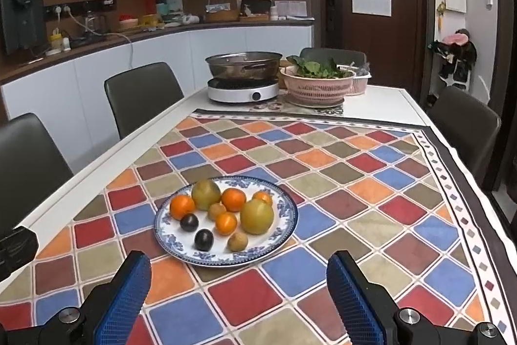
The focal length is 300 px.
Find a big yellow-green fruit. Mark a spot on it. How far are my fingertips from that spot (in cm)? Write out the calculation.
Where the fingertips would meet: pixel (241, 255), depth ≈ 12.9 cm
Big yellow-green fruit: pixel (257, 216), depth ≈ 41.2 cm
Forward = object depth − fingertip depth = 41.2 − 12.9 = 28.3 cm
Right of the fingertips ≈ 2.5 cm
Down from the fingertips ≈ 2.3 cm
Total distance = √(forward² + right² + down²) = √(28.3² + 2.5² + 2.3²) = 28.5 cm
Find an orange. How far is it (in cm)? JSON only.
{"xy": [233, 198], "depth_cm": 46.6}
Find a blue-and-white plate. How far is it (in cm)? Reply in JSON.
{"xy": [178, 242], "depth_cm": 41.1}
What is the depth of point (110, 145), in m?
1.410
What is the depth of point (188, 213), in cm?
44.5
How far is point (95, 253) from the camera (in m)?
0.408
